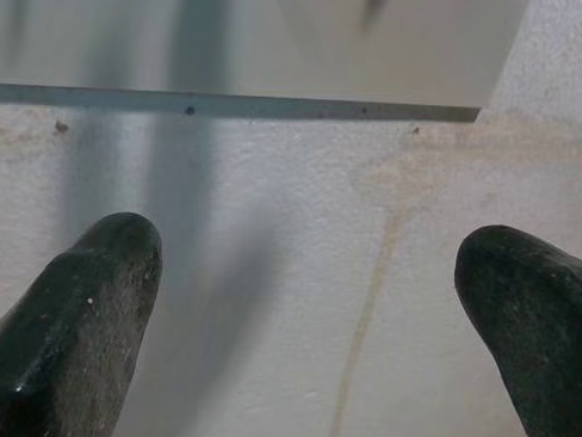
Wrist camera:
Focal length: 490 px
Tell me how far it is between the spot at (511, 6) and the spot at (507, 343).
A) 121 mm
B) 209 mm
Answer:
B
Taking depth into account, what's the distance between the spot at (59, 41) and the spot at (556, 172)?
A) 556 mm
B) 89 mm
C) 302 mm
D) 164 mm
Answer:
C
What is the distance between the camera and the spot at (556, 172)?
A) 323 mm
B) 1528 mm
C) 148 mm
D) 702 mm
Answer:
A
